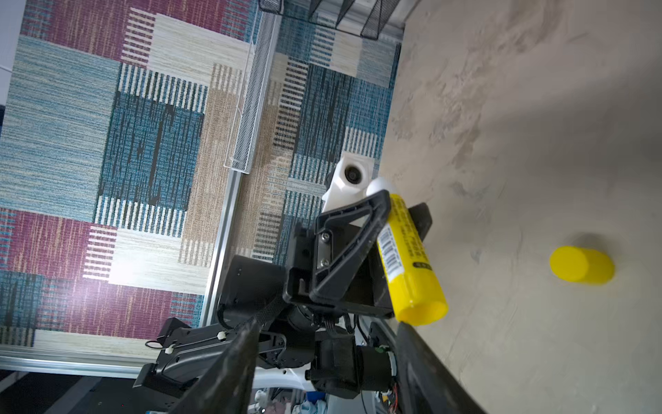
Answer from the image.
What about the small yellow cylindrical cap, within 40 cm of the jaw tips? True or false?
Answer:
True.
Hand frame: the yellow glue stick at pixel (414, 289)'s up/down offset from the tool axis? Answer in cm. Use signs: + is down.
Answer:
-0.5
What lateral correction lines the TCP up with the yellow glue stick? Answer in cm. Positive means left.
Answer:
-4.2
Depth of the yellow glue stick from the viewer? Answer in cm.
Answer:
11.0
